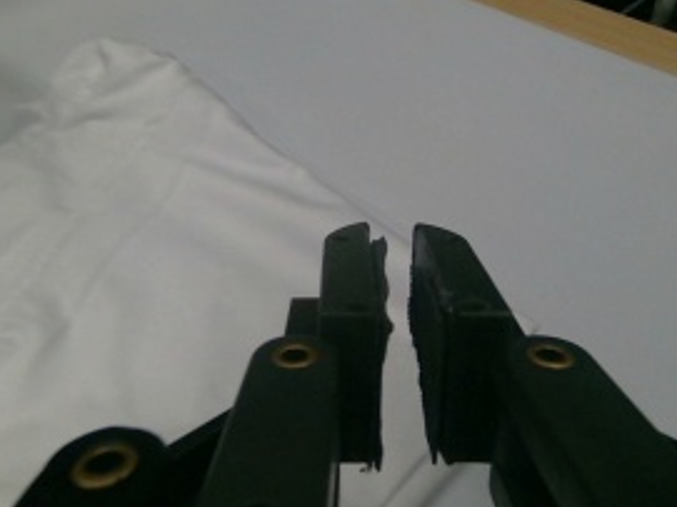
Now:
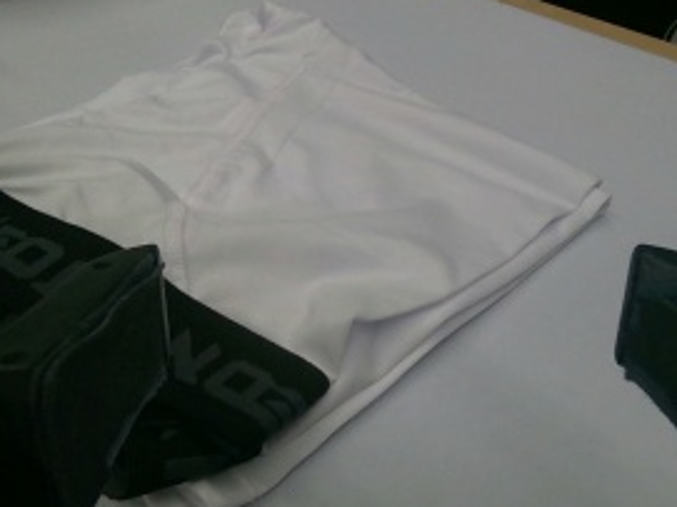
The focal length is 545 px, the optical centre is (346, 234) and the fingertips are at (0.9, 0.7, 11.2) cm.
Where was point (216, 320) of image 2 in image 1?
out of view
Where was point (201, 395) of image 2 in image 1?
out of view
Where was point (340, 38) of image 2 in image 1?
[203, 88]
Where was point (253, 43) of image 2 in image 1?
[87, 102]
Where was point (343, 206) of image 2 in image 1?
[150, 404]
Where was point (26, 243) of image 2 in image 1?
out of view
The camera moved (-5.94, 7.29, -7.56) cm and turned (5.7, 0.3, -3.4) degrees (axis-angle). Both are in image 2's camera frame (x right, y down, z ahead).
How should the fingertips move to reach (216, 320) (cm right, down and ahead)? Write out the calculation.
In image 1: out of view, so can't triangulate
Depth by eye ≈ 17.1 cm
Right of the camera = (x - centre x) * depth / focal length = (216 - 346) * 17.1 / 545 = -4.1 cm
Down from the camera = (y - centre y) * depth / focal length = (320 - 234) * 17.1 / 545 = 2.7 cm
From the fingertips = (right, down, depth) - fingertips = (-4.1, 2.7, 17.1) - (0.9, 0.7, 11.2) = (-5.0, 2.0, 5.9) cm
Is that point where the fingertips would close? no
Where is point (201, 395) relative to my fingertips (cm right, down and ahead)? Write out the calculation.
In image 1: out of view, so can't triangulate
Depth by eye ≈ 15.0 cm
Right of the camera = (x - centre x) * depth / focal length = (201 - 346) * 15.0 / 545 = -4.0 cm
Down from the camera = (y - centre y) * depth / focal length = (395 - 234) * 15.0 / 545 = 4.4 cm
From the fingertips = (right, down, depth) - fingertips = (-4.0, 4.4, 15.0) - (0.9, 0.7, 11.2) = (-4.9, 3.7, 3.8) cm
Is that point where the fingertips would close? no
